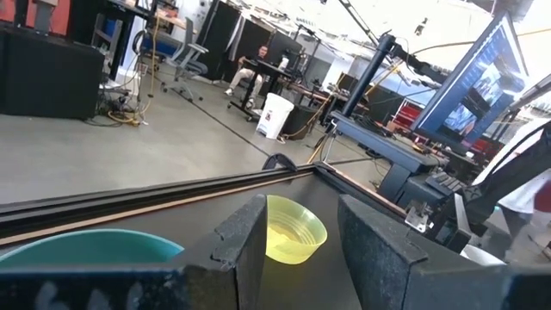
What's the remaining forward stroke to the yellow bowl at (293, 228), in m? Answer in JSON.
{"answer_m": 0.298}

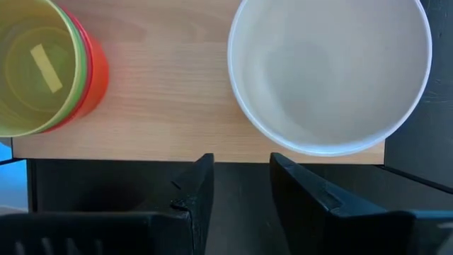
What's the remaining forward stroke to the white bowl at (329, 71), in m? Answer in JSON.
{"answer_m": 0.146}

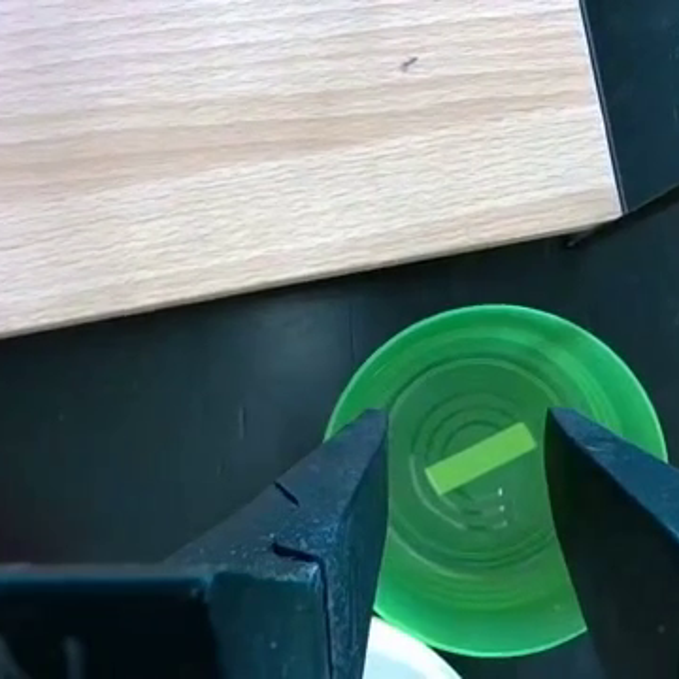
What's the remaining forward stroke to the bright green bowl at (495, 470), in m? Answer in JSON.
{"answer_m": 0.114}

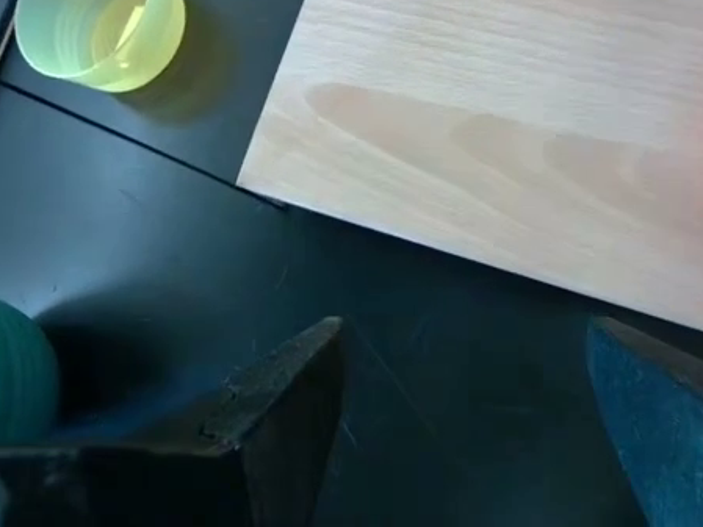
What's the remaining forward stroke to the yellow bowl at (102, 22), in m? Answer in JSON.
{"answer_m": 0.337}

